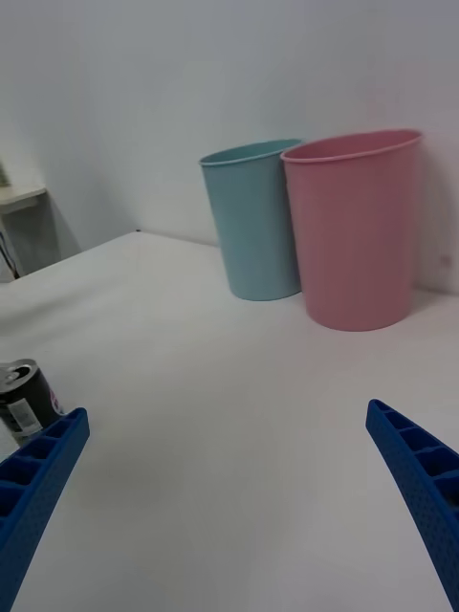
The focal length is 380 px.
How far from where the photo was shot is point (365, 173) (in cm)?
39.0

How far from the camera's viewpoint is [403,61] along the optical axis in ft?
1.447

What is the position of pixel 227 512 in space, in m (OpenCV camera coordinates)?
(0.001, 0.168, 0.308)

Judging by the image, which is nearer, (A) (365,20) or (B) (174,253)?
(A) (365,20)

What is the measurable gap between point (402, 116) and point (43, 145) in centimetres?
140.1

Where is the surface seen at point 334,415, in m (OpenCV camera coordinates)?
(0.109, 0.107, 0.376)

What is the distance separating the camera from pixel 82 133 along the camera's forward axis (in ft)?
3.798

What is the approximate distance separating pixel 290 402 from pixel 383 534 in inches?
6.12

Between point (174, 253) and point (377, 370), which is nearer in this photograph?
point (377, 370)

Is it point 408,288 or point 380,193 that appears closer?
point 380,193

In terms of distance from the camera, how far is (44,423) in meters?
0.373

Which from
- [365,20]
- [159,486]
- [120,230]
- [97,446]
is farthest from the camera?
[120,230]

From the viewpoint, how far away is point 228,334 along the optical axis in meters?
0.546

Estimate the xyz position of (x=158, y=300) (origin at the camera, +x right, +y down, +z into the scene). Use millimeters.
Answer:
(-124, -15, 693)

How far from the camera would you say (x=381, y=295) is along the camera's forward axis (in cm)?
46.5

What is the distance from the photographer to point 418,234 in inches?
20.52

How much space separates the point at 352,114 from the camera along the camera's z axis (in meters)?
0.515

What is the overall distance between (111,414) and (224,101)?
1.872 feet

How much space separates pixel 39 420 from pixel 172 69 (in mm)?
698

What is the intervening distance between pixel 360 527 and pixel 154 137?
88.1cm

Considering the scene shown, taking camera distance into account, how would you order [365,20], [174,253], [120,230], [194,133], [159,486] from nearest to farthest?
1. [159,486]
2. [365,20]
3. [194,133]
4. [174,253]
5. [120,230]

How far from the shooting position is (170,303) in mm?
670

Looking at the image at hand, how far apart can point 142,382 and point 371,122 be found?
0.461 m
